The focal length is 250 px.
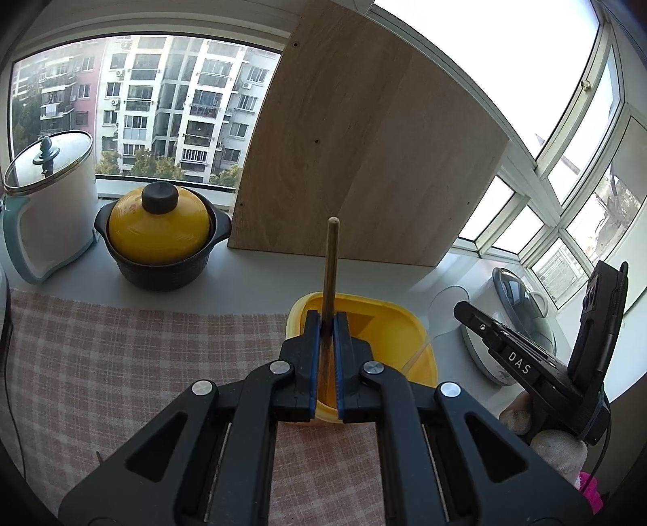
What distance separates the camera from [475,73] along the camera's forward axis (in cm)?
38.4

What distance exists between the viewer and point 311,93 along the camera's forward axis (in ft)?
0.912

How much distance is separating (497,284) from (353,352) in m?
0.476

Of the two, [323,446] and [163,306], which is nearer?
[323,446]

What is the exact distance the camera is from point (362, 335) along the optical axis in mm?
280

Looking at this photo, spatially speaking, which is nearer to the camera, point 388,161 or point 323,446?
point 323,446

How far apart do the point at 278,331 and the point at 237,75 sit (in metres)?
0.408

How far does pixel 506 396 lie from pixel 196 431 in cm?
65.8

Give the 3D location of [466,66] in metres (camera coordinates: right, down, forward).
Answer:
(0.320, -0.426, 0.370)

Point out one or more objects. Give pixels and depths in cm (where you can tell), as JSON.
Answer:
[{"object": "wooden board", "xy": [344, 141], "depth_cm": 34.0}, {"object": "yellow lid", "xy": [159, 226], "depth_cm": 24.4}, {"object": "wooden stick", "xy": [331, 267]}, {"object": "pink checked cloth", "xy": [121, 356], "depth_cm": 20.0}, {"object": "glass lid", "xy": [68, 149]}, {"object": "tub", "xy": [388, 323], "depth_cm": 26.2}]

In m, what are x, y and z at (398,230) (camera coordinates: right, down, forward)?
(0.153, -0.052, 0.506)

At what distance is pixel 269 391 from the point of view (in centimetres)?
6.6

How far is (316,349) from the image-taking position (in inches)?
3.52

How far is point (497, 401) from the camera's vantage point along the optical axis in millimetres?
382

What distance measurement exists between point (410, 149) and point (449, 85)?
0.145 metres

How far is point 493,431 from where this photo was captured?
4.4 cm

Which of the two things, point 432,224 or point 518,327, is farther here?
point 432,224

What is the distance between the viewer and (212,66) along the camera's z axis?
0.934 ft
